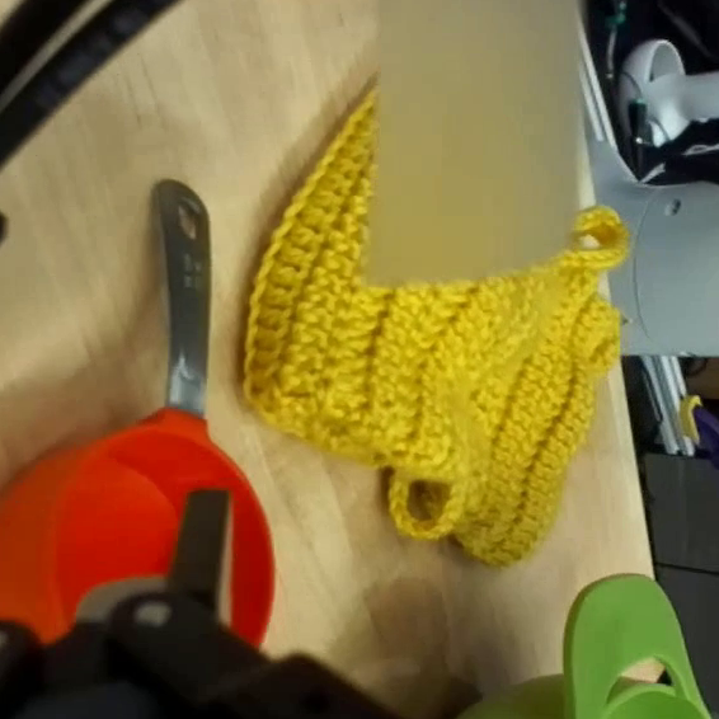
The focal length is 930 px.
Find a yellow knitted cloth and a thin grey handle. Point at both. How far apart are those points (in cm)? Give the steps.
Yellow knitted cloth: at (430, 376), depth: about 31.7 cm
Thin grey handle: at (182, 211), depth: about 27.9 cm
Difference across the image: about 9.2 cm
Depth difference = 31.7 - 27.9 = 3.8 cm
Total distance = sqrt(difference across the image^2 + depth difference^2) = sqrt(9.2^2 + 3.8^2) = 10.0 cm
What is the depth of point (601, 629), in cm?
32.5
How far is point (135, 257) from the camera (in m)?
0.27
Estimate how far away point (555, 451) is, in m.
0.40
